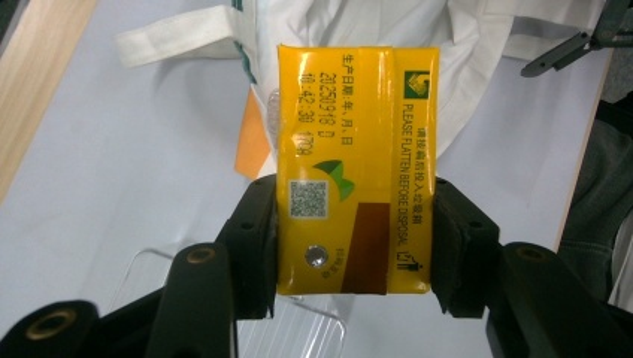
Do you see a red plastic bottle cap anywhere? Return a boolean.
False
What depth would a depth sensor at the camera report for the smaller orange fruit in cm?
No smaller orange fruit in this image.
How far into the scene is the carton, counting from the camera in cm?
About 8.5 centimetres.
